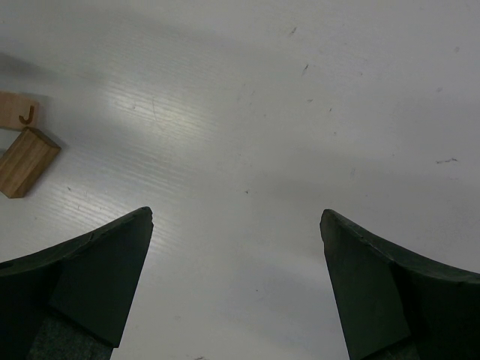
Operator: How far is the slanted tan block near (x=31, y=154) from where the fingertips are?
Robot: 216 millimetres.
